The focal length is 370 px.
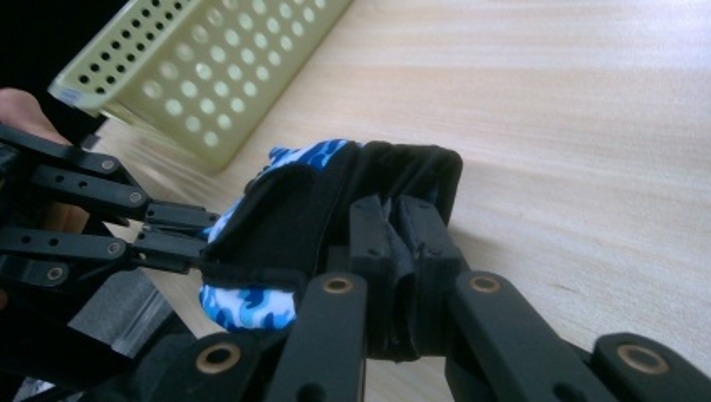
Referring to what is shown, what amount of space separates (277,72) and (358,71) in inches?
2.57

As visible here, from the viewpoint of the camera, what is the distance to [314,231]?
4.04 inches

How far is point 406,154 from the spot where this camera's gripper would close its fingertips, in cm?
2.5

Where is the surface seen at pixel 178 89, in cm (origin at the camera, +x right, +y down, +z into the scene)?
(-10.7, -6.9, 22.1)

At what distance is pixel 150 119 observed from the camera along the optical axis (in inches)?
8.47

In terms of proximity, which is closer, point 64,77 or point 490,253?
point 490,253

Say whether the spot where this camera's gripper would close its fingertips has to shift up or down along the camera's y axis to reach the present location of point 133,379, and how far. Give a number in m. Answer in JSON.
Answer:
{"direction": "down", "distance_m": 0.159}

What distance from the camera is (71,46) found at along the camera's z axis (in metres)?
0.688

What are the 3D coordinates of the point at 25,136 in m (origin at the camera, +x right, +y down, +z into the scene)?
(-0.145, -0.029, 0.160)

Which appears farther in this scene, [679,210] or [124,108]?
[124,108]

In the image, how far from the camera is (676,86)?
0.430ft

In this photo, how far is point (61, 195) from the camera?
0.163 m

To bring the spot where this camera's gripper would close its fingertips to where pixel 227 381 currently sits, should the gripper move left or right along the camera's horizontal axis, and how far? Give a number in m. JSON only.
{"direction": "left", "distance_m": 0.027}

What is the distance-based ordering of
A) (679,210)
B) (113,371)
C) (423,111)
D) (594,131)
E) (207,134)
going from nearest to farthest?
(679,210) < (594,131) < (423,111) < (207,134) < (113,371)

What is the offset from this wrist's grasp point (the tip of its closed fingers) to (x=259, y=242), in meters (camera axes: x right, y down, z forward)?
(-0.039, 0.004, 0.002)

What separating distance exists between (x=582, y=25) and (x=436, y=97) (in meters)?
0.072

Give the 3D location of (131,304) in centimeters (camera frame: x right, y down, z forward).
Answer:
(-83.9, 38.5, 136.5)

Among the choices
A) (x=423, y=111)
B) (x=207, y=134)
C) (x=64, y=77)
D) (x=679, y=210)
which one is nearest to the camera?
(x=679, y=210)

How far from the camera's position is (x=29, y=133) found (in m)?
0.164

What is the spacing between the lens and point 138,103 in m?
0.207

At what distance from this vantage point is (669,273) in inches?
4.12

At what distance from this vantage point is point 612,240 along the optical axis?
116 millimetres

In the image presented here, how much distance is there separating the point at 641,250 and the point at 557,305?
30 millimetres

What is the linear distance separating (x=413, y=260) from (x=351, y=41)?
226 mm

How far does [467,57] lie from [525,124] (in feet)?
0.200

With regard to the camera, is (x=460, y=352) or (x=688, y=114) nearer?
(x=460, y=352)

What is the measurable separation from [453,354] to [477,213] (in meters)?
0.083
